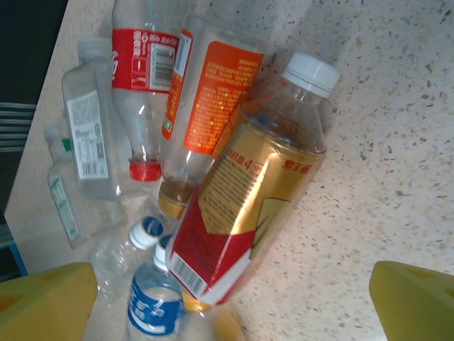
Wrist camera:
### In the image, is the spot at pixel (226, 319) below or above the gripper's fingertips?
In the image, the spot at pixel (226, 319) is below the gripper's fingertips.

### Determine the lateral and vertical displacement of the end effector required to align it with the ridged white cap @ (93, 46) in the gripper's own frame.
Go 13.4 cm to the left and 6.4 cm up.

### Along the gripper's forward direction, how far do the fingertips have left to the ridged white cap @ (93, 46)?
Looks like 22.9 cm.

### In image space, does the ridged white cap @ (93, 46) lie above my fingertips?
Yes.

